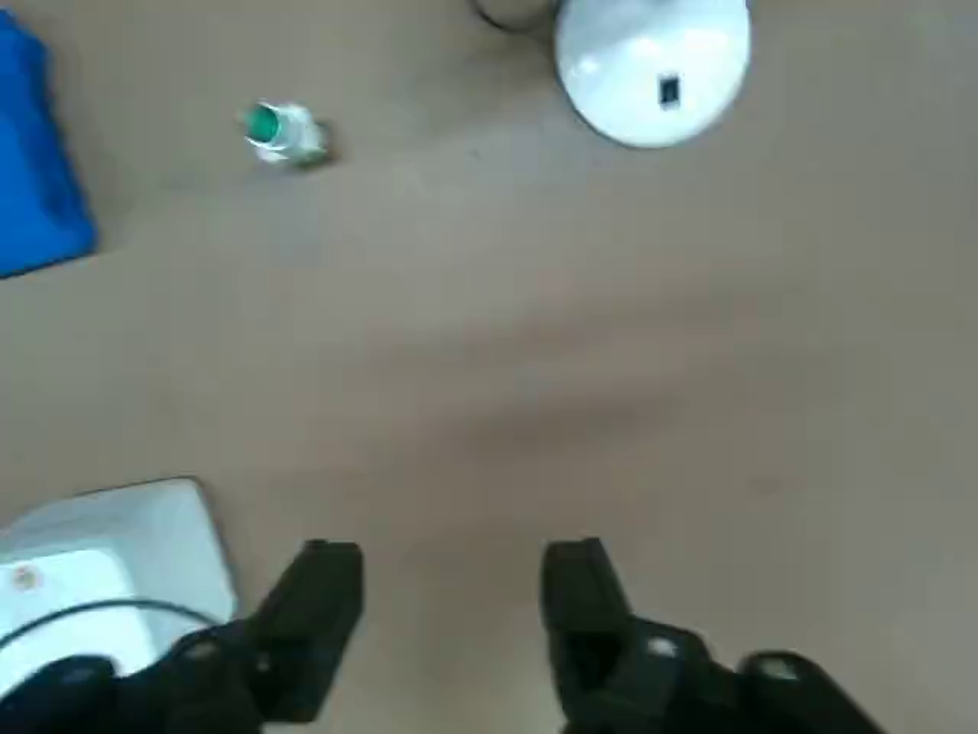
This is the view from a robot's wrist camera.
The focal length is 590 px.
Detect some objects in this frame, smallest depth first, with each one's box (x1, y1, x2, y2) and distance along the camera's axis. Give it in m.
- small bottle with green cap: [238, 101, 329, 167], 0.388 m
- white round lamp base: [556, 0, 750, 148], 0.429 m
- blue cloth: [0, 11, 95, 277], 0.439 m
- white plastic box: [0, 479, 237, 696], 0.444 m

